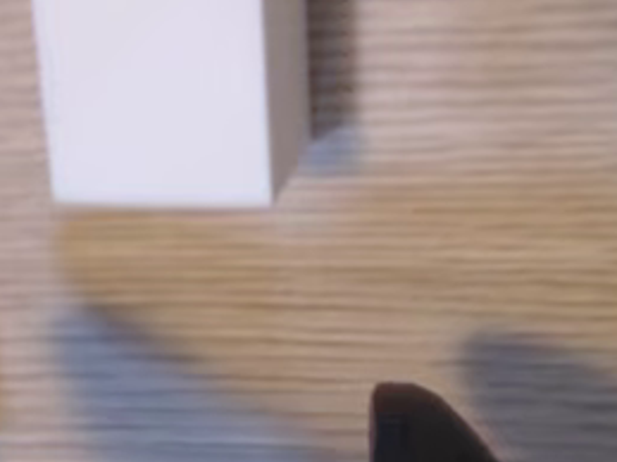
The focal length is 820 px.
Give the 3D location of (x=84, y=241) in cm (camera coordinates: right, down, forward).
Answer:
(-4.7, 0.2, 17.1)

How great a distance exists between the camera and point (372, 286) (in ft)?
0.523

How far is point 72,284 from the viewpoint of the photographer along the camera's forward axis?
0.172m

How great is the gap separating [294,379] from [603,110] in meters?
0.074

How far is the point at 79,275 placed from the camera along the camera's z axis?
0.172m

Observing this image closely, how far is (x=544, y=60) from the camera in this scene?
0.153 metres

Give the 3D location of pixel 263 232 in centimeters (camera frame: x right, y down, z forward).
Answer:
(-0.9, 0.0, 16.4)

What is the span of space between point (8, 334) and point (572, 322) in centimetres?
11.6

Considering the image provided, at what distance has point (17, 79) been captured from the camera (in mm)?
171

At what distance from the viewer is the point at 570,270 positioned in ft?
0.503

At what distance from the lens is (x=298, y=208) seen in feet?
0.533

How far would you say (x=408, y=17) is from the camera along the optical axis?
15.6 cm

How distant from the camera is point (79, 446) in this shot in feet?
0.570

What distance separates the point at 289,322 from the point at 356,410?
0.86 inches

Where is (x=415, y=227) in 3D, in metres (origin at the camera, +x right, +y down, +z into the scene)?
(0.020, -0.001, 0.158)
